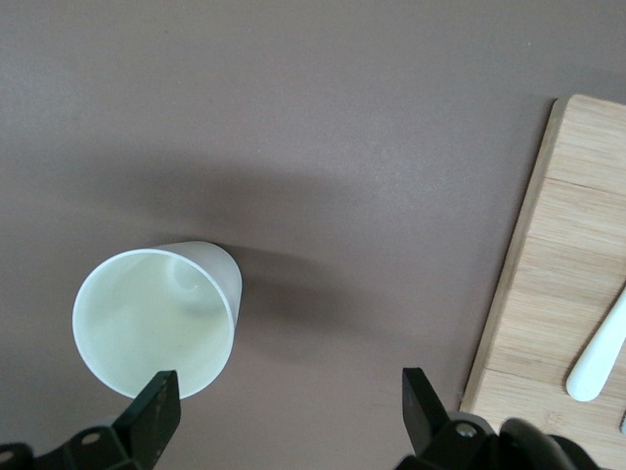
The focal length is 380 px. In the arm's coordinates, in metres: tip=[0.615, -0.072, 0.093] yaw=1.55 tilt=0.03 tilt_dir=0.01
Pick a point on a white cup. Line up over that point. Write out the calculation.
White cup: pixel (157, 318)
Spot straight below the gripper: (297, 303)
Error right in the image: about -0.084 m
Error up in the image: about 0.000 m
Image right, in the arm's axes = (cos(yaw), sin(yaw)) = (cos(1.55), sin(1.55)) = (0.021, 1.000)
Image up, in the arm's axes = (-sin(yaw), cos(yaw)) = (-1.000, 0.021)
Move = error right * image right + error up * image up = -0.084 * (0.021, 1.000) + 0.000 * (-1.000, 0.021) = (-0.002, -0.084) m
New position = tip + move = (0.615, -0.072) + (-0.002, -0.084) = (0.613, -0.156) m
Length of the move = sqrt((-0.002)^2 + (-0.084)^2) = 0.084 m
Lined up to begin with (within 0.02 m)? 0.084 >= 0.02, so no
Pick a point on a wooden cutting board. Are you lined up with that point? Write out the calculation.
Wooden cutting board: pixel (558, 285)
Spot straight below the gripper: (297, 303)
Error right in the image: about 0.171 m
Error up in the image: about 0.013 m
Image right, in the arm's axes = (cos(yaw), sin(yaw)) = (cos(1.55), sin(1.55)) = (0.021, 1.000)
Image up, in the arm's axes = (-sin(yaw), cos(yaw)) = (-1.000, 0.021)
Move = error right * image right + error up * image up = 0.171 * (0.021, 1.000) + 0.013 * (-1.000, 0.021) = (-0.009, 0.171) m
New position = tip + move = (0.615, -0.072) + (-0.009, 0.171) = (0.606, 0.099) m
Length of the move = sqrt((-0.009)^2 + 0.171^2) = 0.171 m
Lined up (within 0.02 m)? 0.171 >= 0.02, so no
